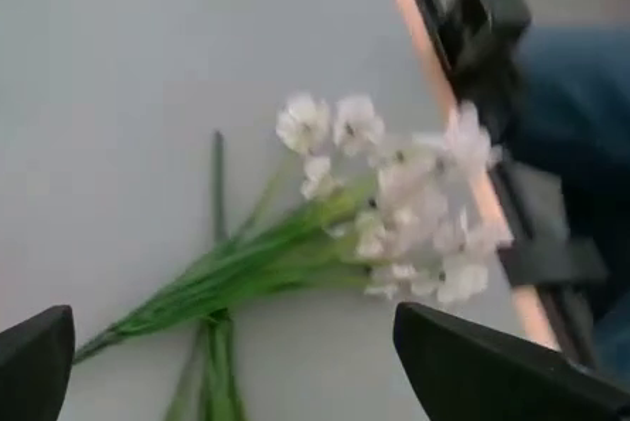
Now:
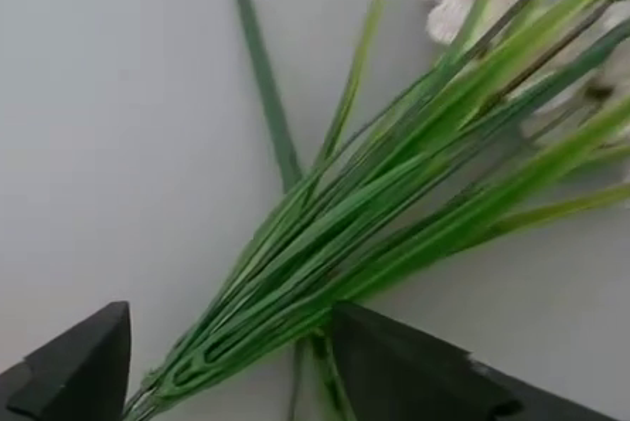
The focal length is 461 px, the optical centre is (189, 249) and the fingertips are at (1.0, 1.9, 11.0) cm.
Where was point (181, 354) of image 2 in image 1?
[137, 312]
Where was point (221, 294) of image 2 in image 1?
[162, 288]
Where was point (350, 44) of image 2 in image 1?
[264, 185]
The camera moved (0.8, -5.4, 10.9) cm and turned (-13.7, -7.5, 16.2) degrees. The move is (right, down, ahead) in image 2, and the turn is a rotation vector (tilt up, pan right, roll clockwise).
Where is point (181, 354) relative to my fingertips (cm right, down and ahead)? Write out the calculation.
Same point in image 1: (137, 312)
Lens distortion: small
Corrected for the turn = (137, 312) rotated by (13.7, 7.5, -16.2) degrees = (201, 206)
Disparity in y = 206 - 354 = -148 px
Pixels from centre = 206 - 249 = -43 px
Depth = (focal length * move down - pixels from centre * move ahead) / disparity = (461 * (-5.4) - (-43) * 10.9) / (-148) = (-2489.4 - (-468.7)) / (-148) = -2020.7 / (-148) = 13.7 cm
Right of the camera = (x - centre x) * depth / focal length = (181 - 189) * 13.7 / 461 = -0.2 cm
Down from the camera = (y - centre y) * depth / focal length = (354 - 249) * 13.7 / 461 = 3.1 cm
Offset = (right, down, depth) - fingertips = (-0.2, 3.1, 13.7) - (1.0, 1.9, 11.0) = (-1.2, 1.2, 2.7) cm
Would the fingertips close on that exact spot? no
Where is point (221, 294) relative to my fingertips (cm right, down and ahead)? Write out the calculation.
Same point in image 1: (162, 288)
Lens distortion: small
Corrected for the turn = (162, 288) rotated by (13.7, 7.5, -16.2) degrees = (218, 176)
Disparity in y = 176 - 294 = -118 px
Pixels from centre = 176 - 249 = -73 px
Depth = (focal length * move down - pixels from centre * move ahead) / disparity = (461 * (-5.4) - (-73) * 10.9) / (-118) = (-2489.4 - (-795.7)) / (-118) = -1693.7 / (-118) = 14.4 cm
Right of the camera = (x - centre x) * depth / focal length = (221 - 189) * 14.4 / 461 = 1.0 cm
Down from the camera = (y - centre y) * depth / focal length = (294 - 249) * 14.4 / 461 = 1.4 cm
Offset = (right, down, depth) - fingertips = (1.0, 1.4, 14.4) - (1.0, 1.9, 11.0) = (0.0, -0.5, 3.4) cm
Would the fingertips close on that exact spot? no
